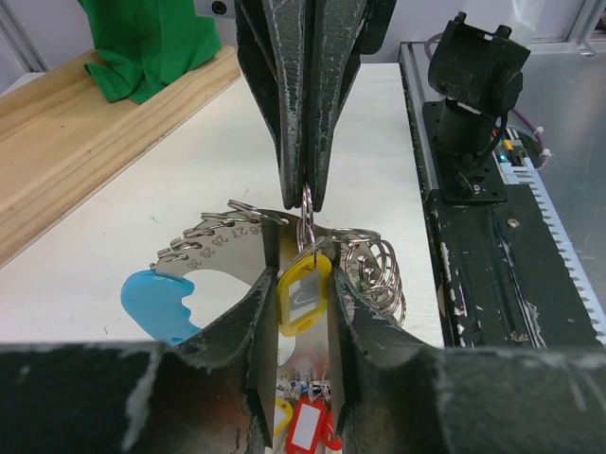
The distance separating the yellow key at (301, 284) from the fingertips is 1.5 cm.
